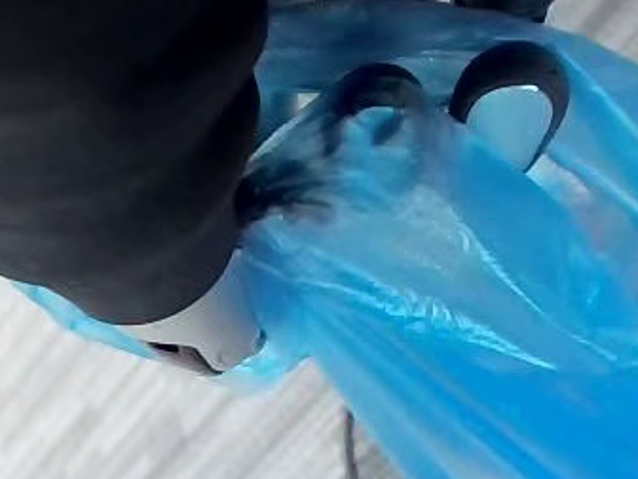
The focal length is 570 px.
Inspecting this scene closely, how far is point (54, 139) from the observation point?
0.058m

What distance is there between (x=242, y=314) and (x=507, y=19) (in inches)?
2.94

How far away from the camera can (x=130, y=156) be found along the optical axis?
0.064 meters

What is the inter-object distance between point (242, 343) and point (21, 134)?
0.083 meters

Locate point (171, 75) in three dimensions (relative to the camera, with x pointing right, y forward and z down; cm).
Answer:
(-1.6, 6.2, -1.8)

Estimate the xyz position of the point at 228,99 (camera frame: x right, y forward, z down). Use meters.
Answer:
(-0.011, 0.071, -0.017)

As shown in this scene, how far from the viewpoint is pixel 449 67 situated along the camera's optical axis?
0.107 metres

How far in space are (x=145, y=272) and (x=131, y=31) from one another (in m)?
0.038

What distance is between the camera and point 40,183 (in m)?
0.062

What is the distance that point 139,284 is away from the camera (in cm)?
8.4

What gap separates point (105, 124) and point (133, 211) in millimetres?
16

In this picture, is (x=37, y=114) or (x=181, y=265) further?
(x=181, y=265)

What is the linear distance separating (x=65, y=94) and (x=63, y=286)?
3.6 centimetres

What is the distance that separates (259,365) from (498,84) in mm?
84

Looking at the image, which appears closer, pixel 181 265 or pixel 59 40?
pixel 59 40

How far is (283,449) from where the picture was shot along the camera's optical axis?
78.2 cm

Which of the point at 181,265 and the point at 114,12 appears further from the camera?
the point at 181,265

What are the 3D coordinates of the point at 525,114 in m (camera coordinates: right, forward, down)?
(0.039, 0.114, -0.023)

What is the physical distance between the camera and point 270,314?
0.435 feet

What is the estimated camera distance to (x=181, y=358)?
0.400 feet

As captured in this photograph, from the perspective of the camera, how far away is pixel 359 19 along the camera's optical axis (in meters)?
0.104
